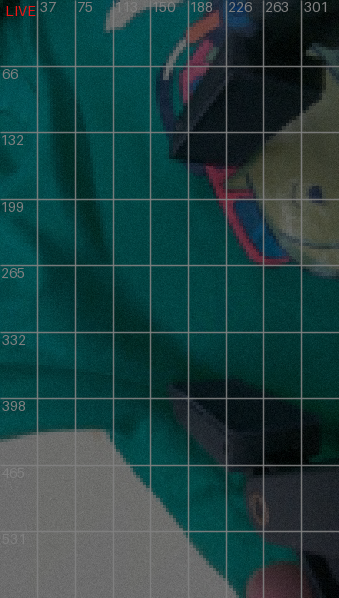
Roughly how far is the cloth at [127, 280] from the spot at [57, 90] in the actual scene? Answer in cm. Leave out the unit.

9.2

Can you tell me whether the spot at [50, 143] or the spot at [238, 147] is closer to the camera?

spot at [238, 147]

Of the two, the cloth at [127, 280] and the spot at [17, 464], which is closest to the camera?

cloth at [127, 280]

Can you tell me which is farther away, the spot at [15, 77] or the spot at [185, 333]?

spot at [15, 77]

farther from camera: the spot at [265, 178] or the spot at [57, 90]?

spot at [57, 90]

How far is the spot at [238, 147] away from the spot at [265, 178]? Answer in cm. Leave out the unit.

1.2

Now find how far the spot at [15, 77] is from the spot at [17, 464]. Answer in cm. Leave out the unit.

19.8

